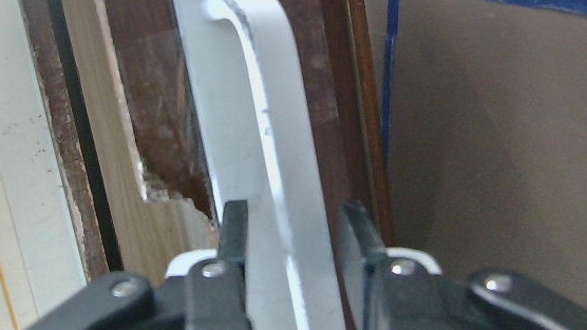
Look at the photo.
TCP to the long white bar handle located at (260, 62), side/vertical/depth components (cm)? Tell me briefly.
About 1.0 cm left, 5.3 cm up and 1.4 cm back.

